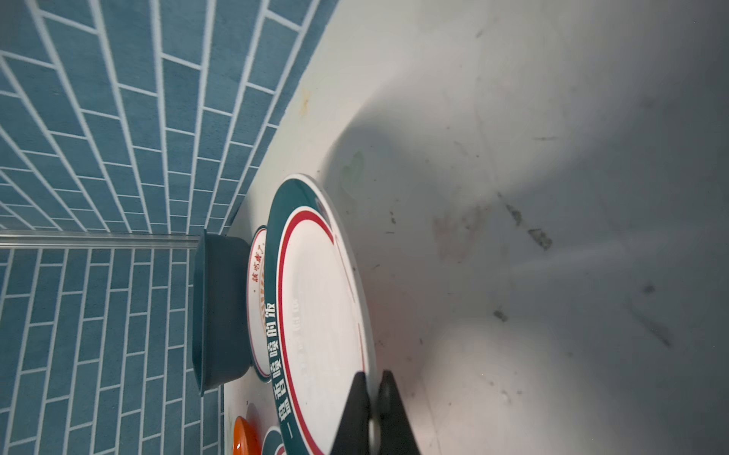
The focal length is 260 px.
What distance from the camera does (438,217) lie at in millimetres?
131

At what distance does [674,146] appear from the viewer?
69mm

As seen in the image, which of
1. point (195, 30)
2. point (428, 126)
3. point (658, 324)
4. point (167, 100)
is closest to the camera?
point (658, 324)

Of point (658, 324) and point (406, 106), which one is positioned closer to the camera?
point (658, 324)

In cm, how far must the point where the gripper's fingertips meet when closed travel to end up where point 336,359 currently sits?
6.4

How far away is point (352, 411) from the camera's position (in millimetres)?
74

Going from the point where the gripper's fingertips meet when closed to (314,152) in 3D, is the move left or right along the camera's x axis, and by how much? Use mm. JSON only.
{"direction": "left", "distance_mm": 55}

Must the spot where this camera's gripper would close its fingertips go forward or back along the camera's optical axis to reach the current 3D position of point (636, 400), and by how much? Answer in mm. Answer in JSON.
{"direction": "back", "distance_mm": 22}

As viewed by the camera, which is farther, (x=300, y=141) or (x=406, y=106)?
(x=300, y=141)

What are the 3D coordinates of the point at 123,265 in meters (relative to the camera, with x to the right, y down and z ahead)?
(-0.666, 0.069, 0.689)

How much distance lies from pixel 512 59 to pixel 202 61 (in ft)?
1.079

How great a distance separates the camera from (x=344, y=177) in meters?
0.211

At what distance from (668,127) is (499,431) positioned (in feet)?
0.362

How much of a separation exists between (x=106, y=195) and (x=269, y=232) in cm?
52.2

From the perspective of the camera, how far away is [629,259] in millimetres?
75

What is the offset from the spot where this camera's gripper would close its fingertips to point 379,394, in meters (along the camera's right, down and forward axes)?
(0.004, -0.004, -0.013)

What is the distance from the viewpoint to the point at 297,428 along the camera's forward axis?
0.177 meters

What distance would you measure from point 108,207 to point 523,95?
2.518ft

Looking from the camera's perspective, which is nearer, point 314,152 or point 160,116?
point 314,152

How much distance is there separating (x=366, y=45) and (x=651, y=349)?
0.710 ft

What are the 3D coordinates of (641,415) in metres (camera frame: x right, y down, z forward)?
(0.076, 0.047, 0.072)

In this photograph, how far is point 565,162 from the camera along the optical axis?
89 millimetres

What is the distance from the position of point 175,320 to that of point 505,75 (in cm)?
90.8

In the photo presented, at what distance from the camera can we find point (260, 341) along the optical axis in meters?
0.363

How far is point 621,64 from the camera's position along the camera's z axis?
0.256 ft

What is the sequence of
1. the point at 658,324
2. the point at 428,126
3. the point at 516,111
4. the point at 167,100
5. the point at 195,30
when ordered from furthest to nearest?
the point at 167,100, the point at 195,30, the point at 428,126, the point at 516,111, the point at 658,324

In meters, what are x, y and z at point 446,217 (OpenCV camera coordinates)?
(0.038, -0.009, 0.127)
